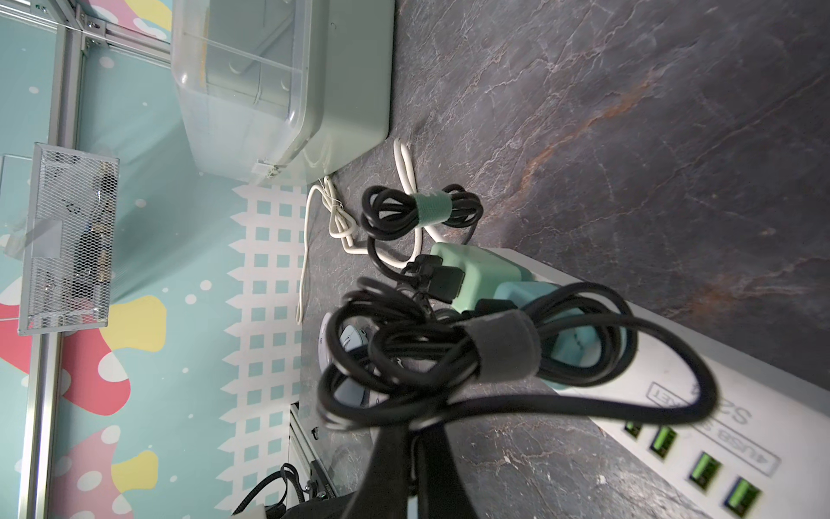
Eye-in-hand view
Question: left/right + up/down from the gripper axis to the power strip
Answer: 114 mm right and 15 mm down.

